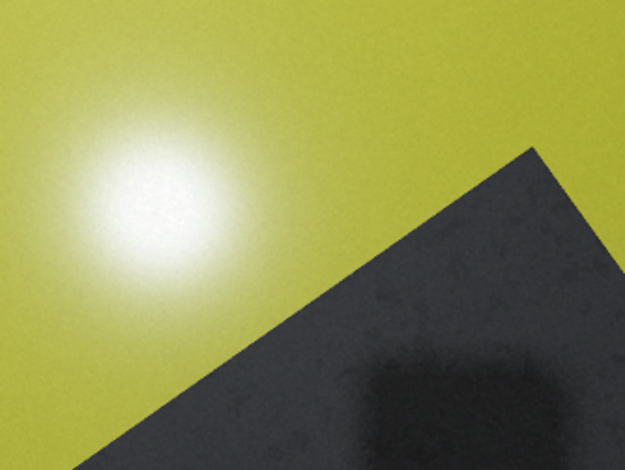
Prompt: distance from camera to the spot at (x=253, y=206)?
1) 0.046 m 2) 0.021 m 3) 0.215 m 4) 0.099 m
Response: 3

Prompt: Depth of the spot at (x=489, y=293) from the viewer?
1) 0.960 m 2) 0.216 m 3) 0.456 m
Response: 2

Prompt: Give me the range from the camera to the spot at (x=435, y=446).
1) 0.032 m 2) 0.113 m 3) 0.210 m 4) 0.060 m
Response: 3

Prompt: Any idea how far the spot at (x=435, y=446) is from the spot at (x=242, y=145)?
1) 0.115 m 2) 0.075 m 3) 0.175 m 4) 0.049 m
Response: 1

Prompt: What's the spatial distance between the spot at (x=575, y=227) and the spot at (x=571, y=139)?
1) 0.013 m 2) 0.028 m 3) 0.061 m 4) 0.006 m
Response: 2

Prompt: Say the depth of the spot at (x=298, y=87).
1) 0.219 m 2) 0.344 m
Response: 1

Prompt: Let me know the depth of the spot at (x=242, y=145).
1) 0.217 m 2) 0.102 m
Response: 1

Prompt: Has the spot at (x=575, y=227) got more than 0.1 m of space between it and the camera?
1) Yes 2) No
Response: 1

